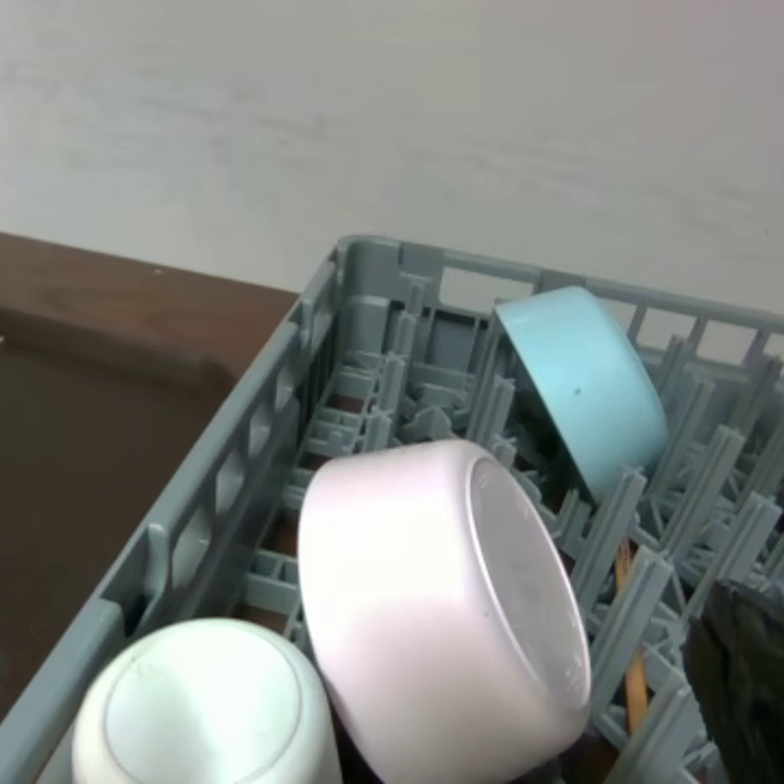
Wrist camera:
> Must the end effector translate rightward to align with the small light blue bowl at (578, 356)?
yes
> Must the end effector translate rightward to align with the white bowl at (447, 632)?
yes
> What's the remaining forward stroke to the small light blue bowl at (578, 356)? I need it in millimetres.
239 mm
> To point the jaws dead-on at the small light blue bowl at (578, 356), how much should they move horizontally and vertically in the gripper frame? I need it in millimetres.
right by 115 mm and down by 53 mm
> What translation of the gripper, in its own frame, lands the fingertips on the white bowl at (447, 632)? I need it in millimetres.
right by 31 mm, down by 67 mm and forward by 74 mm
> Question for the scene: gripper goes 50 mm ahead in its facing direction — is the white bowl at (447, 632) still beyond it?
yes
